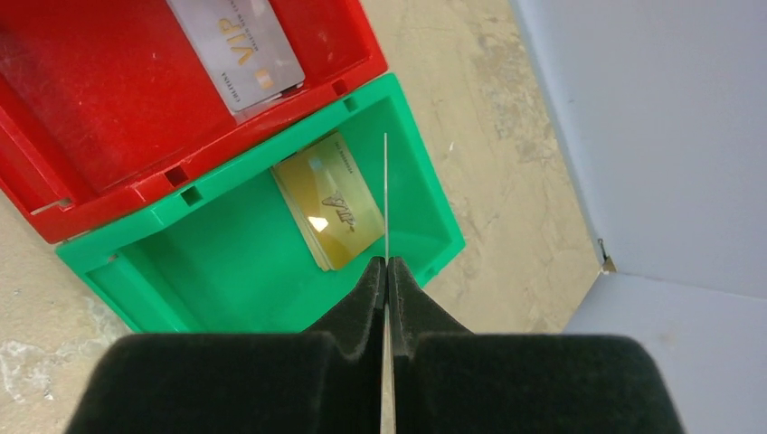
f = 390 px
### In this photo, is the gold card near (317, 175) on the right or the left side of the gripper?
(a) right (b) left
(b)

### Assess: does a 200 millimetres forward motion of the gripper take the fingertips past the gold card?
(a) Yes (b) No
(a)

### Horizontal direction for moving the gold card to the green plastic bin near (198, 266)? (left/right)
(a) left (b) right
(a)

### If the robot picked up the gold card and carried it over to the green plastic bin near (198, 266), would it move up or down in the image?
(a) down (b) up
(a)

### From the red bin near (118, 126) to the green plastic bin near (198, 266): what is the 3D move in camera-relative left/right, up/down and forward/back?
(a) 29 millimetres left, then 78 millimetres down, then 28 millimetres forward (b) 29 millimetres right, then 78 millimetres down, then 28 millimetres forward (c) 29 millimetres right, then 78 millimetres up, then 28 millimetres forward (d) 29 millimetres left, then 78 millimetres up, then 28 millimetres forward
(b)

